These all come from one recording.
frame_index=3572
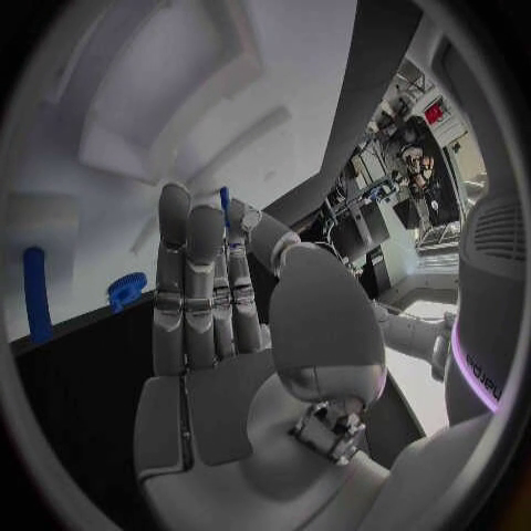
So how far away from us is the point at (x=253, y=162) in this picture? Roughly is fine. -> Estimated at 125mm.
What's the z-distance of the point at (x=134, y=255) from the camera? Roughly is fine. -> 136mm, roughly.
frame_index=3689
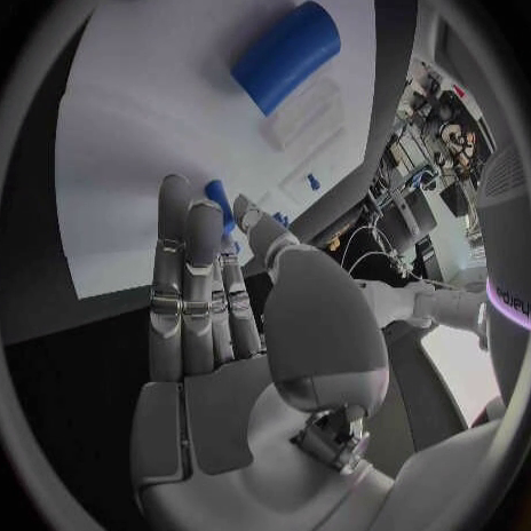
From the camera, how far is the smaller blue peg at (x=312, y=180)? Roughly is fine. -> About 217mm.
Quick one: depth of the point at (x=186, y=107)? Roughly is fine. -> 70mm, roughly.
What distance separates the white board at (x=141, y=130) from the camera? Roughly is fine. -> 62mm, roughly.
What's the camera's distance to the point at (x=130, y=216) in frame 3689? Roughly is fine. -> Somewhere near 102mm.
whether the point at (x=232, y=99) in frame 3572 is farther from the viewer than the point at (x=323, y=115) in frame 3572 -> No
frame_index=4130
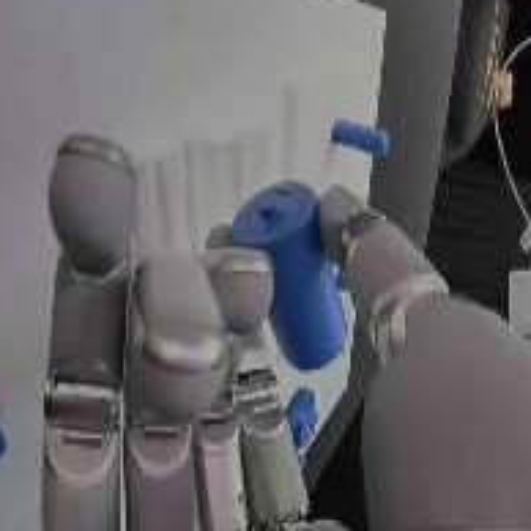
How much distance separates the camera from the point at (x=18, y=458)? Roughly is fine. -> Maybe 133mm.
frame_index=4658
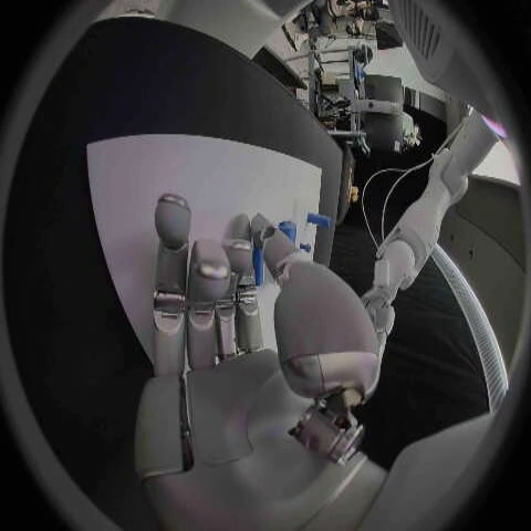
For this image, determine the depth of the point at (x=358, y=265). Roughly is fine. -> Its depth is about 1661mm.
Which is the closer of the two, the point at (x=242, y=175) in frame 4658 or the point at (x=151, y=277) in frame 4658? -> Closer: the point at (x=151, y=277) in frame 4658
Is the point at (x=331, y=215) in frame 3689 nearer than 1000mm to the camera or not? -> Yes
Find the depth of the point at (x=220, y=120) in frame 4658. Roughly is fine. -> I'd say 101mm.
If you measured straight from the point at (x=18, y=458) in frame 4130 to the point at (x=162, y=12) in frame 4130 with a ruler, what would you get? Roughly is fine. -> Approximately 168mm.
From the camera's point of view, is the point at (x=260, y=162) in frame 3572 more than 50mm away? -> Yes
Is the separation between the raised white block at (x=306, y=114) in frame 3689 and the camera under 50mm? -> No
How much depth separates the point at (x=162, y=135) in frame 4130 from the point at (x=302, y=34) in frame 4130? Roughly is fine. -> My estimate is 65mm.
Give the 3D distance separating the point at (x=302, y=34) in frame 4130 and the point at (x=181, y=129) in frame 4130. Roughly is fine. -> I get 111mm.
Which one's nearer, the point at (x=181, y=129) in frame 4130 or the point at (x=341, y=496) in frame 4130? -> The point at (x=181, y=129) in frame 4130.
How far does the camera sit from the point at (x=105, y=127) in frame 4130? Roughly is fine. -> About 143mm.
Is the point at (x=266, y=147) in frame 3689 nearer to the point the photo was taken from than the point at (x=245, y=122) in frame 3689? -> No
